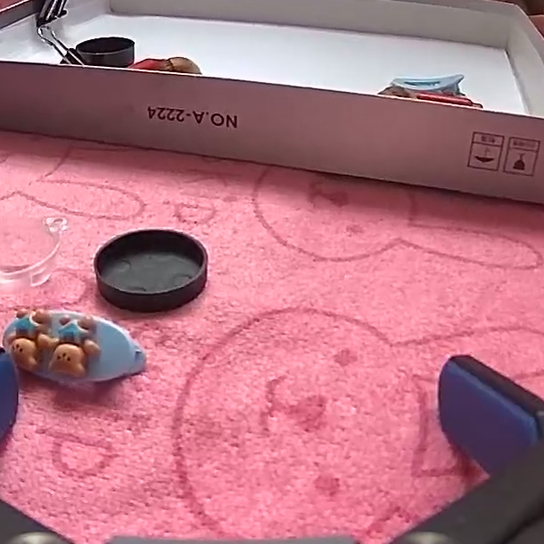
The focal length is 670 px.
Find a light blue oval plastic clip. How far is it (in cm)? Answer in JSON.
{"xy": [65, 347], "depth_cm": 15.4}
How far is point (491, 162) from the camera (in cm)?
23.8
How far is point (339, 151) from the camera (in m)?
0.253
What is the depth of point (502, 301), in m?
0.194
